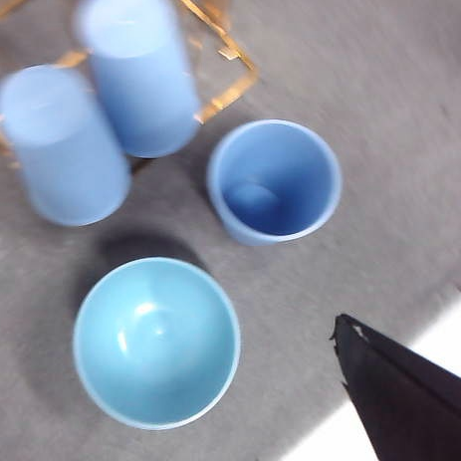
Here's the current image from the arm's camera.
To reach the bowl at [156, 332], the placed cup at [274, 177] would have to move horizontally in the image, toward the left.
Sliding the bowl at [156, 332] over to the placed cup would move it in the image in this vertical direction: up.
